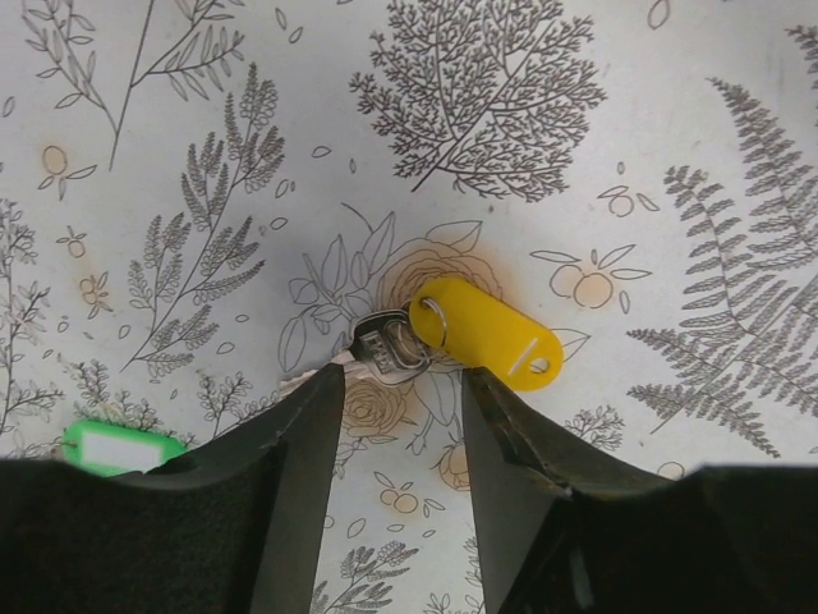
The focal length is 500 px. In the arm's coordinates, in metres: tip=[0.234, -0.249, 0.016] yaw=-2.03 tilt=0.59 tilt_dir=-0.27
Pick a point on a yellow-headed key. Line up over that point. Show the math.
Yellow-headed key: at (486, 330)
Where the gripper would land: (402, 365)
Offset right in the picture: about 0.026 m
Offset up in the picture: about 0.014 m
Picture right, in the arm's axes = (cos(yaw), sin(yaw)) = (cos(-2.03), sin(-2.03)) = (-0.443, -0.896)
Picture up, in the arm's axes = (-sin(yaw), cos(yaw)) = (0.896, -0.443)
Move = offset right * picture right + offset up * picture up = 0.026 * (-0.443, -0.896) + 0.014 * (0.896, -0.443) = (0.001, -0.029) m
Target = tip + move = (0.234, -0.249) + (0.001, -0.029) = (0.235, -0.278) m
Distance to move = sqrt(0.001^2 + (-0.029)^2) = 0.029 m
Lined up to begin with (within 0.02 m)? 0.029 >= 0.02, so no
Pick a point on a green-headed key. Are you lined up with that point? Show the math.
Green-headed key: at (122, 448)
Where the gripper would land: (402, 365)
Offset right in the picture: about -0.104 m
Offset up in the picture: about -0.039 m
Picture right, in the arm's axes = (cos(yaw), sin(yaw)) = (cos(-2.03), sin(-2.03)) = (-0.443, -0.896)
Picture up, in the arm's axes = (-sin(yaw), cos(yaw)) = (0.896, -0.443)
Move = offset right * picture right + offset up * picture up = -0.104 * (-0.443, -0.896) + (-0.039) * (0.896, -0.443) = (0.011, 0.110) m
Target = tip + move = (0.234, -0.249) + (0.011, 0.110) = (0.245, -0.139) m
Distance to move = sqrt(0.011^2 + 0.110^2) = 0.111 m
Lined up (within 0.02 m)? 0.111 >= 0.02, so no
